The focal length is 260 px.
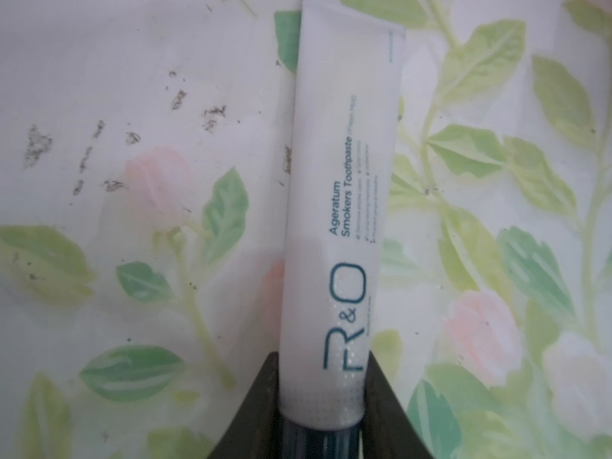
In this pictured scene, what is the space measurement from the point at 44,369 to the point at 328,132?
139 millimetres

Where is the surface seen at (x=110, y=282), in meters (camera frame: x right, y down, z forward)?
(-0.077, 0.020, 0.108)

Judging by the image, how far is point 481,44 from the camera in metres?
0.109

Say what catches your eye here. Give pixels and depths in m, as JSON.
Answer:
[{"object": "toothpaste tube", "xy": [339, 178], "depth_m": 0.097}]

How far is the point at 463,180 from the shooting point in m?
0.106

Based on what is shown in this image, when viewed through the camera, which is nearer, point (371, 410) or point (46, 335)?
point (371, 410)

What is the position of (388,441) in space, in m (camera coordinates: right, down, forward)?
(0.020, 0.047, 0.060)

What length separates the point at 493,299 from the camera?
10.2 centimetres

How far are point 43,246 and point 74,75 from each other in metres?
0.067

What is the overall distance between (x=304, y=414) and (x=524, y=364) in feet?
0.303

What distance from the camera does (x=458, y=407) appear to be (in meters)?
0.100

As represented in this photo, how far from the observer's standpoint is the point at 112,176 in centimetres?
11.1

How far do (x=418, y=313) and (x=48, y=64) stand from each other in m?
0.182

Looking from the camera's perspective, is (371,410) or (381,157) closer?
(371,410)

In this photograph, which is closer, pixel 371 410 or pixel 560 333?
pixel 371 410

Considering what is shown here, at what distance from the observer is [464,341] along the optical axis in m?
0.101

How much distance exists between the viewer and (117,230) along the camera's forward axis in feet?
0.359

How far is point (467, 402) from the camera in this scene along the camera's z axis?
0.327ft
